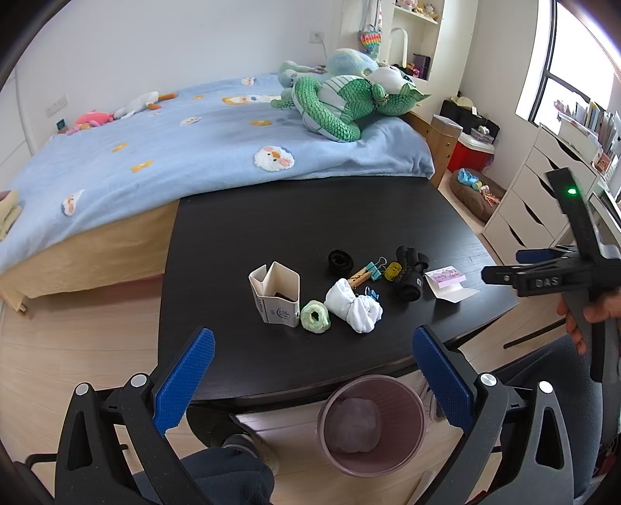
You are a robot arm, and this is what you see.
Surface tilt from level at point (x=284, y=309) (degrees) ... 89
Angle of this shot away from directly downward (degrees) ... 41
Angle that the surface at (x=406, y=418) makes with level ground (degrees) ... 86
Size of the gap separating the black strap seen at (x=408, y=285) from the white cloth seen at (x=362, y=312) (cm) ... 5
